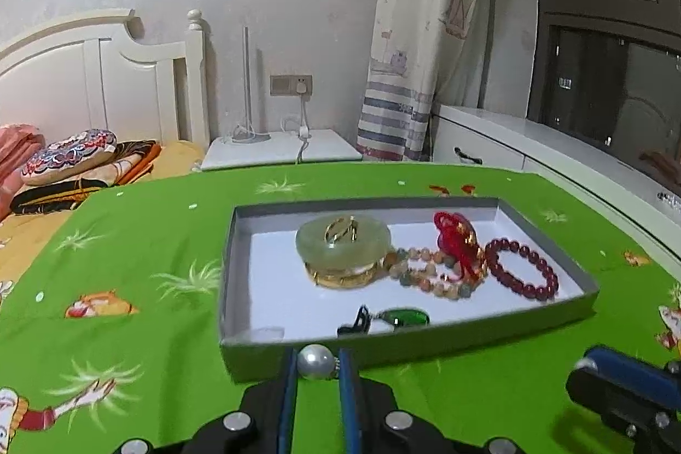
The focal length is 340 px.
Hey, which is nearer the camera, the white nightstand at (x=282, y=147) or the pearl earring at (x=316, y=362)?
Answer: The pearl earring.
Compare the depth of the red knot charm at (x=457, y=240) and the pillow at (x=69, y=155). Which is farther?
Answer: The pillow.
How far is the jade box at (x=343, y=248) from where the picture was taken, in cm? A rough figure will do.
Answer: 24 cm.
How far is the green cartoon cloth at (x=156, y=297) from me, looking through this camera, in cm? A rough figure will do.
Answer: 24 cm.
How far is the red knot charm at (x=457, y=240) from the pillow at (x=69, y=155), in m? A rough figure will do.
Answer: 1.08 m.
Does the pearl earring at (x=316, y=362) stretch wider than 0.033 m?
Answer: No.
